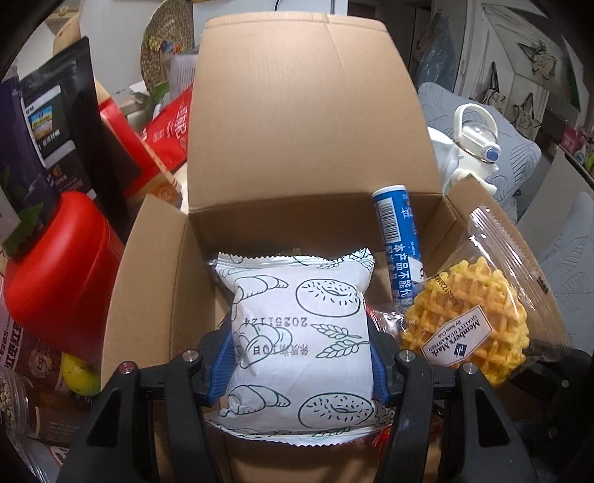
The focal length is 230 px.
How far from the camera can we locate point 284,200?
0.17m

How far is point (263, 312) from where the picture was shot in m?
0.09

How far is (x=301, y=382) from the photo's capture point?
0.229 feet

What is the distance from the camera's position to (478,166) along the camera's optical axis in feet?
0.79

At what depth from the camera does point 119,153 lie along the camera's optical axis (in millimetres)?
127

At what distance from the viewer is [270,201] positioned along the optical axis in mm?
164

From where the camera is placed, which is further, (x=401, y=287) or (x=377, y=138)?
(x=377, y=138)

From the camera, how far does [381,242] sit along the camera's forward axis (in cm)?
22.9

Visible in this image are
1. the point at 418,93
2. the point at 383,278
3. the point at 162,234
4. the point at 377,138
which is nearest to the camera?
the point at 162,234

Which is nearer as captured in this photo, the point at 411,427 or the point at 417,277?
the point at 411,427

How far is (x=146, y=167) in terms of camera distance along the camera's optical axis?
0.478 feet

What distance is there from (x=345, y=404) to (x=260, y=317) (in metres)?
0.05

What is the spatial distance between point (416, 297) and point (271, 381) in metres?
0.11

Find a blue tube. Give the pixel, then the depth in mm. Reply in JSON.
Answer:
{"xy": [399, 238], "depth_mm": 150}

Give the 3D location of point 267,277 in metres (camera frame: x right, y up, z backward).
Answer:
(-0.012, -0.011, -0.099)

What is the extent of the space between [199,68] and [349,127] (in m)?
0.15

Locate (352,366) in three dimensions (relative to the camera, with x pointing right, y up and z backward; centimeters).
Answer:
(2.1, -4.2, -7.4)

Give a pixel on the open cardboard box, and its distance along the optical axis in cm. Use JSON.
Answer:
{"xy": [297, 123], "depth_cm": 16.2}

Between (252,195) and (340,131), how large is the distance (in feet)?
0.29
